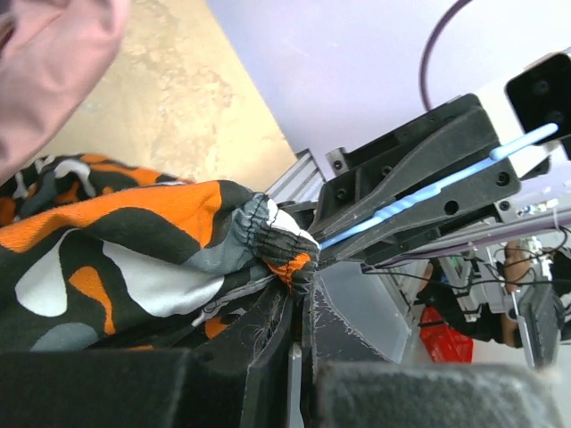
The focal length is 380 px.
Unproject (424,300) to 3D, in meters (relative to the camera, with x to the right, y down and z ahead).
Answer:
(0.583, 0.361, 1.556)

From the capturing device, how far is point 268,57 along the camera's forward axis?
0.792 meters

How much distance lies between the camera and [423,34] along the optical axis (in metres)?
0.662

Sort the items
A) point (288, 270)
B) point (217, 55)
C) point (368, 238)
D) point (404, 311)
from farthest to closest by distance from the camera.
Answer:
point (404, 311) → point (217, 55) → point (368, 238) → point (288, 270)

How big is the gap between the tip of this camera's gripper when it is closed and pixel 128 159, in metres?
0.461

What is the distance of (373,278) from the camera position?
0.934 meters

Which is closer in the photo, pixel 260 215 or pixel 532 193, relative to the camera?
pixel 260 215

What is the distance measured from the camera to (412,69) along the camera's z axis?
70.0 centimetres

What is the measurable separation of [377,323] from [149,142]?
63.9cm

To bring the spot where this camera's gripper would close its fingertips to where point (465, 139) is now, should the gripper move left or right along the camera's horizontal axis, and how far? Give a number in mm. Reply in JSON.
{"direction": "right", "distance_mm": 88}

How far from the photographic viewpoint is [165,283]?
13.6cm

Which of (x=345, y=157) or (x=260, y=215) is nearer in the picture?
(x=260, y=215)

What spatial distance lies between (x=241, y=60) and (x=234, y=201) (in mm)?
756

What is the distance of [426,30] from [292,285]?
2.238 ft

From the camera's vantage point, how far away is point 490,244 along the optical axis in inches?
28.57

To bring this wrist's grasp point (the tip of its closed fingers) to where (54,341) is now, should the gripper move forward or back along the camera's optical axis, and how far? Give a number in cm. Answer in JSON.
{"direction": "back", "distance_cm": 2.3}

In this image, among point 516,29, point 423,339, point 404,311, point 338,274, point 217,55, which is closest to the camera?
point 516,29

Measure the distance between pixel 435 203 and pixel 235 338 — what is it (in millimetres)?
139

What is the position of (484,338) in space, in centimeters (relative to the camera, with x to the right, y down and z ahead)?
(78.9, 49.3, 143.8)

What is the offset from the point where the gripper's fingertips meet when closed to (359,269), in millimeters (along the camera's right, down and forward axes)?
(172, 106, 749)

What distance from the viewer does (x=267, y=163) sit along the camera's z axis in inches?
29.81

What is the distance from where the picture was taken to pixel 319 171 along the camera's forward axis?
88.5 centimetres

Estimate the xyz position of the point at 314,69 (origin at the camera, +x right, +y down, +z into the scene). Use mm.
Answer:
(60, -291, 770)

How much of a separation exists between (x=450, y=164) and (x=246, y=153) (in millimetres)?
557

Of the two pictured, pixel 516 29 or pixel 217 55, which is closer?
pixel 516 29

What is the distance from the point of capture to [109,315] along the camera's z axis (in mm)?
132

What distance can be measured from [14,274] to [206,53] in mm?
668
